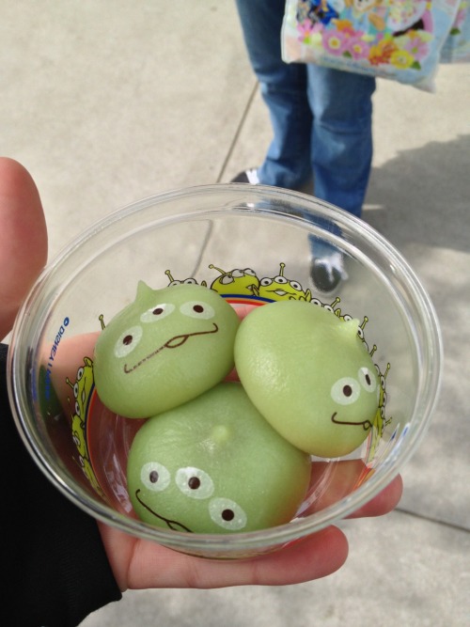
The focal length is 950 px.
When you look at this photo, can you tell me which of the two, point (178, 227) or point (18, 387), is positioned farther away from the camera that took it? point (178, 227)
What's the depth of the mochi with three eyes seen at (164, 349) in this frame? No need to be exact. 23cm
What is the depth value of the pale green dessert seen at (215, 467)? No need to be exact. 22cm
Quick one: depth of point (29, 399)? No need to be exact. 23cm
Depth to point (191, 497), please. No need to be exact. 22cm
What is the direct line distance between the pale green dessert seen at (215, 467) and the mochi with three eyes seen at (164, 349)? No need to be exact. 3cm
